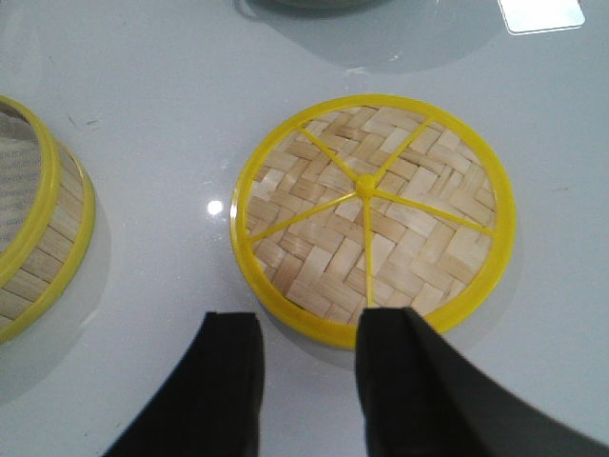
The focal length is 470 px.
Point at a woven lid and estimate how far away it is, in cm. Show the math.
Location: (373, 202)
Edge pixels: (233, 242), (510, 193)
Apparent span = √((510 - 233)² + (242 - 193)²) = 281 px
True span ≈ 21.5 cm
Depth = focal length · true span / apparent span = 470 · 21.5 / 281 = 36.0 cm
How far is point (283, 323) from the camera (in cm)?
35.1
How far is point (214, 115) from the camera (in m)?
0.449
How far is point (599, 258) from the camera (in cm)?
34.9
